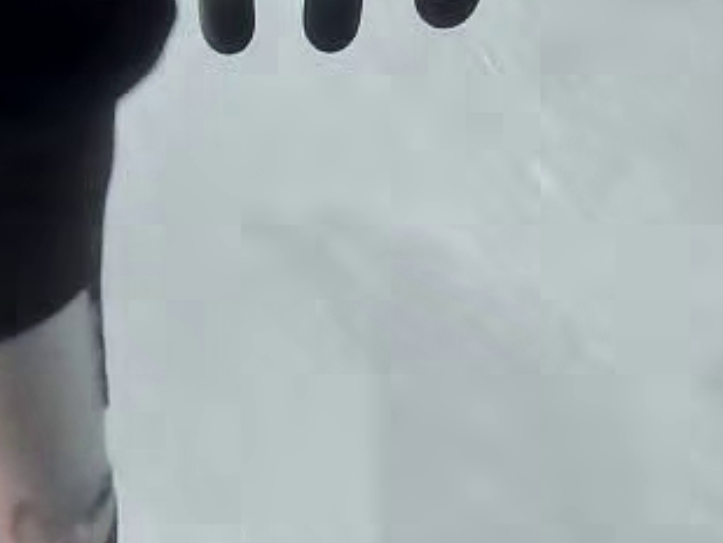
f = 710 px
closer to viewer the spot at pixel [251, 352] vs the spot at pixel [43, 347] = spot at pixel [43, 347]
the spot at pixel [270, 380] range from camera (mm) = 217
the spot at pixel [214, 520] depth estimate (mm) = 194
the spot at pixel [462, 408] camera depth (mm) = 259
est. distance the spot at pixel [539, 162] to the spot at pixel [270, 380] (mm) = 172
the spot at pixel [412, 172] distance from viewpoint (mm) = 281
